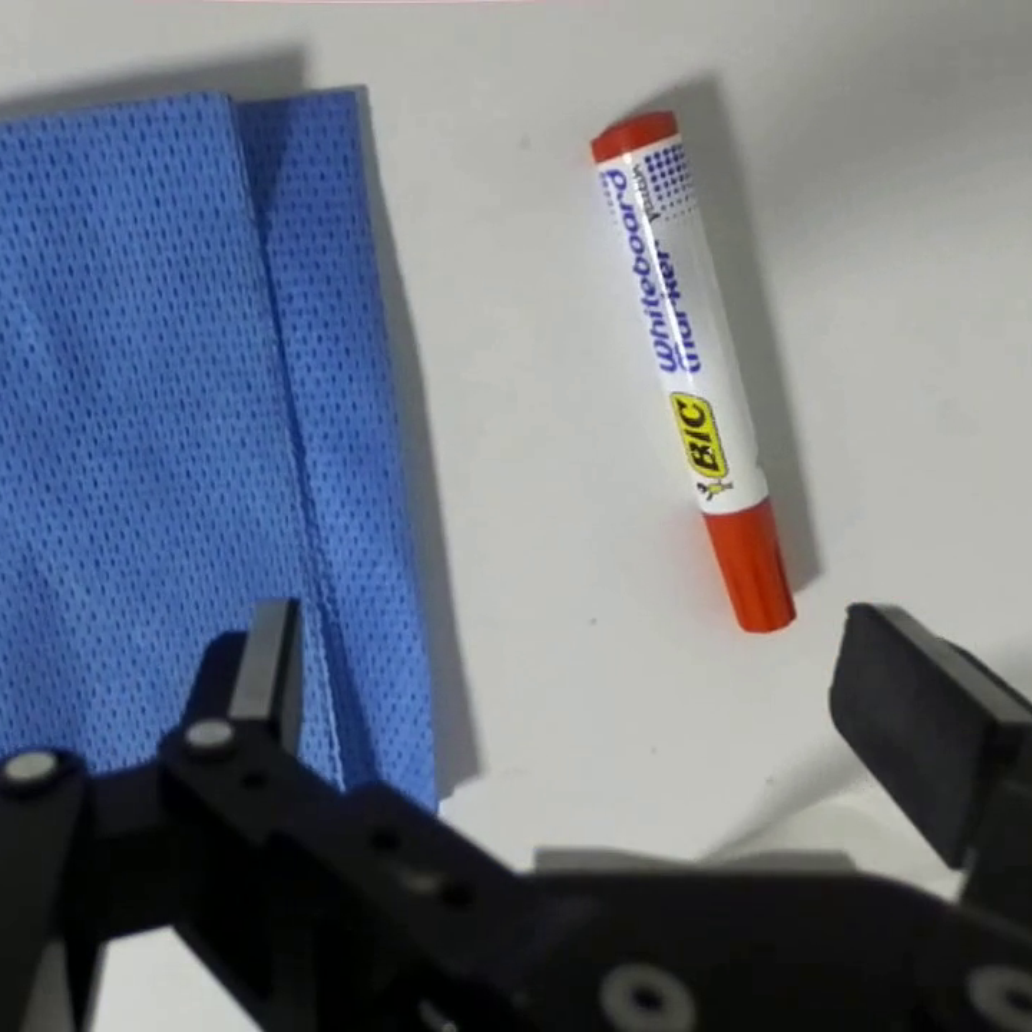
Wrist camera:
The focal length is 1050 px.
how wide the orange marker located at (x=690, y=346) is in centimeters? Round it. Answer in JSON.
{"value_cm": 2}
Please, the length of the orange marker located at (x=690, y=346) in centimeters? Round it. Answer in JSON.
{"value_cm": 14}
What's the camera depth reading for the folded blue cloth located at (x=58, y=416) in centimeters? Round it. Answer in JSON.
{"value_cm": 25}
